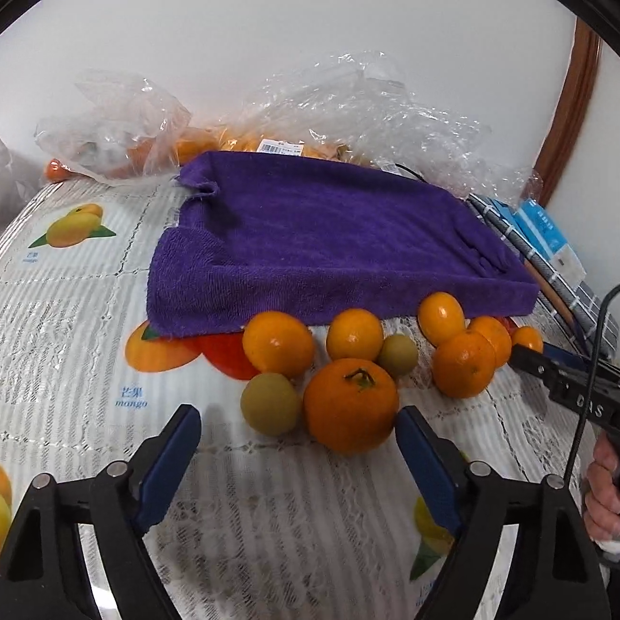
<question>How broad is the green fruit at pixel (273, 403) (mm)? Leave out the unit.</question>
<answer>28</answer>
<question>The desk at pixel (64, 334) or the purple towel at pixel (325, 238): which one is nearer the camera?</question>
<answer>desk</answer>
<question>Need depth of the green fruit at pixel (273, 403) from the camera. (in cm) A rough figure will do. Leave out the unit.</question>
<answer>12</answer>
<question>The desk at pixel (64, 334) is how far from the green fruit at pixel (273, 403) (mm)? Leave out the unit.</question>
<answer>132</answer>
